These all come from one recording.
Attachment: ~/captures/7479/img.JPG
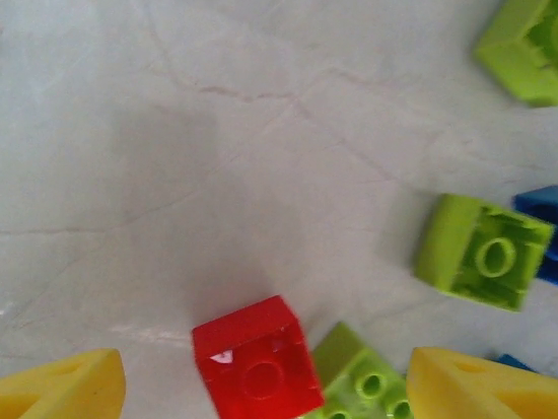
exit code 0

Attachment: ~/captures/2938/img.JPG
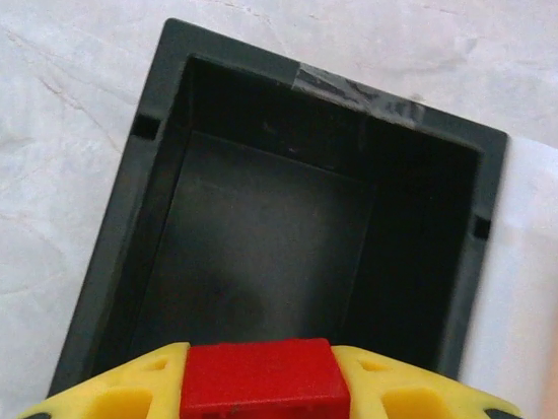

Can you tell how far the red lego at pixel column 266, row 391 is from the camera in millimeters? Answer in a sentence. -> The distance between the camera and the red lego at pixel column 266, row 391 comes out to 65mm.
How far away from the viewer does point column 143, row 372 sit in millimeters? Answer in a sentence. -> Point column 143, row 372 lies at roughly 75mm from the camera.
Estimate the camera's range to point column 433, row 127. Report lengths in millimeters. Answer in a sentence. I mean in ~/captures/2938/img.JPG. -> The camera is separated from point column 433, row 127 by 134mm.
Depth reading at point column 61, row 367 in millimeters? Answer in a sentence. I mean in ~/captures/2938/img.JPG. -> The distance between the lens and point column 61, row 367 is 106mm.
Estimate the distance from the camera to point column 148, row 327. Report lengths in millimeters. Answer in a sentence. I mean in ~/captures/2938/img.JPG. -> In camera coordinates, point column 148, row 327 has a depth of 182mm.
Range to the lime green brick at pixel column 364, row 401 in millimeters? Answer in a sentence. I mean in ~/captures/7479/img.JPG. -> The distance between the camera and the lime green brick at pixel column 364, row 401 comes out to 131mm.
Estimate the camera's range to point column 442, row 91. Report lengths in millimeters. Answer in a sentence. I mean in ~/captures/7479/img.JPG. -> From the lens, point column 442, row 91 is about 140mm away.
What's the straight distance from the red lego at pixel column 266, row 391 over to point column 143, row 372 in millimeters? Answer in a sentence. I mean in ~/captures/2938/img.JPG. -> The vector from the red lego at pixel column 266, row 391 to point column 143, row 372 has a length of 26mm.
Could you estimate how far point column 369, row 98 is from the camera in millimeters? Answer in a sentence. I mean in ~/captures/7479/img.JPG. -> Point column 369, row 98 has a depth from the camera of 134mm.
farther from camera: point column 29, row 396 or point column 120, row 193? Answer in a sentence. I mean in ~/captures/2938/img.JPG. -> Of point column 29, row 396 and point column 120, row 193, the one sitting further away is point column 29, row 396.
